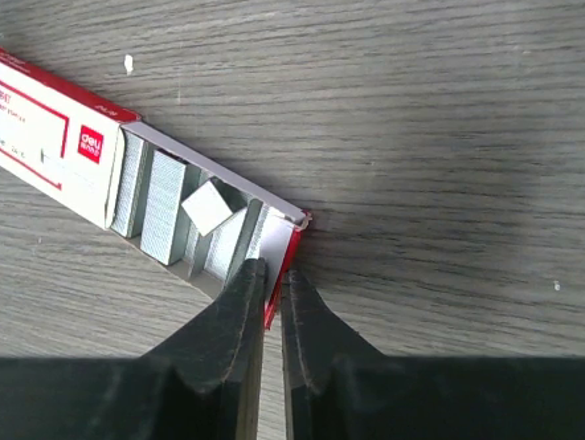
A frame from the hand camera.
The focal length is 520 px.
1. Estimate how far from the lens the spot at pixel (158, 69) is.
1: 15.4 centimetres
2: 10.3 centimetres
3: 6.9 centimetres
1: 15.4 centimetres
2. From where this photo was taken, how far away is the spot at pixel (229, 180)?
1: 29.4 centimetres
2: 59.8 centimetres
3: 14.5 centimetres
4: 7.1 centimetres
3: 14.5 centimetres
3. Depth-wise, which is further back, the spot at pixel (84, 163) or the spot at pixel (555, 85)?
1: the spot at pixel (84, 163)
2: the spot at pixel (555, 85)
1: the spot at pixel (84, 163)
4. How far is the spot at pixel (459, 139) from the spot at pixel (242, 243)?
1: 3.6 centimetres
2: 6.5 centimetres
2: 6.5 centimetres
